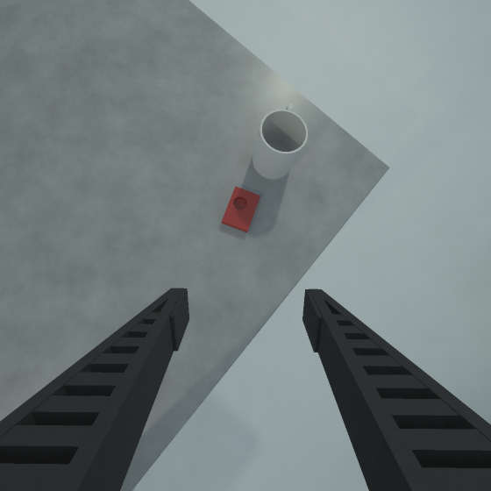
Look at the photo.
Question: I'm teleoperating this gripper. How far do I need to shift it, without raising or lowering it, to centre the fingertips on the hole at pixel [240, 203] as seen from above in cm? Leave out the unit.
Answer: 15

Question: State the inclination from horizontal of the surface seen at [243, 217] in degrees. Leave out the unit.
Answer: 0

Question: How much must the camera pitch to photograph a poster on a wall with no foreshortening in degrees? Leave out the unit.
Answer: 78

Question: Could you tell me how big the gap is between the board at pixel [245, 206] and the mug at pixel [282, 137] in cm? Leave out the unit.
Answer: 4

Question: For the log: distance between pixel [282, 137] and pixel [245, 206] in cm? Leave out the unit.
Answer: 14

